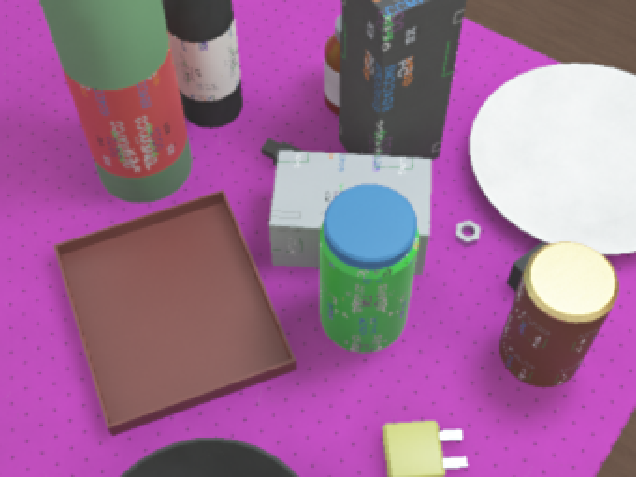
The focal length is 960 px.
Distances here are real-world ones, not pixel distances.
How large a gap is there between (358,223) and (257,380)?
0.562ft

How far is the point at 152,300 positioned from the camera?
2.660ft

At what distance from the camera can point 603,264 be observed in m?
0.690

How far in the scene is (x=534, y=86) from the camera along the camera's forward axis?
91.3 centimetres

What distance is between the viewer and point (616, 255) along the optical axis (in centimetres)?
83.6

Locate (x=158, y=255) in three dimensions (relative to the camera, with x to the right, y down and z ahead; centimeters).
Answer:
(-14.0, 1.5, 83.4)

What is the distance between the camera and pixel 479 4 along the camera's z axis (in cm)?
216.6

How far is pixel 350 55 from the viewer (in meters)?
0.786

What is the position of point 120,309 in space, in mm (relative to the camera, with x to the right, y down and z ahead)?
(-168, 60, 806)

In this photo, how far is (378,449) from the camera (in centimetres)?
74.3

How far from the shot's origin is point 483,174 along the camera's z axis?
0.855 metres

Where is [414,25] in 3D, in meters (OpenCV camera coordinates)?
(0.071, -0.158, 0.718)

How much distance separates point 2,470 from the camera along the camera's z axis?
28.90 inches
